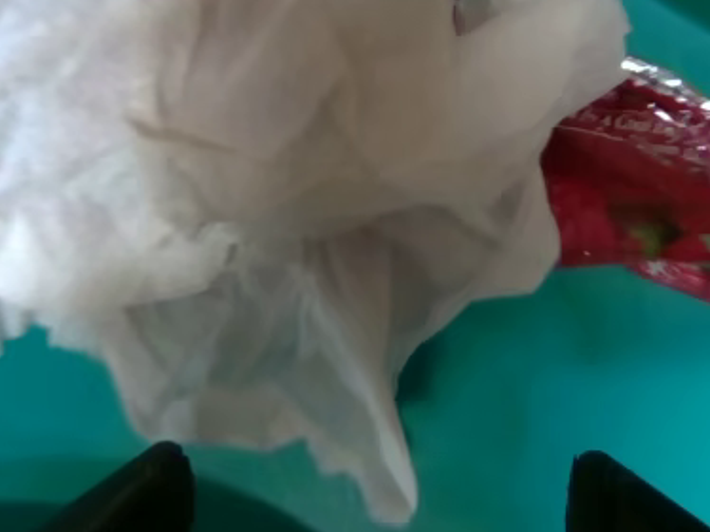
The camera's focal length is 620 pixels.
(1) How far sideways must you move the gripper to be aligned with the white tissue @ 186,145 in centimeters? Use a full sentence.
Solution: The left/right gap between the gripper fingers and the white tissue @ 186,145 measures 2.3 cm left.
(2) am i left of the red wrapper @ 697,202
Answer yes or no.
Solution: Yes
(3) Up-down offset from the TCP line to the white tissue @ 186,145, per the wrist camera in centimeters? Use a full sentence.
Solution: Measured in the wrist cam image, the white tissue @ 186,145's vertical distance from the end effector's aim line is 5.1 cm up.
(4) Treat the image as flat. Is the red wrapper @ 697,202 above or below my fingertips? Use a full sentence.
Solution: In the image, the red wrapper @ 697,202 is above the fingertips.
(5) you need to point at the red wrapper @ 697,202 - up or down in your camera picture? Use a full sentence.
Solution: To aim directly at the red wrapper @ 697,202, the end effector must shift, in its own camera frame, up.
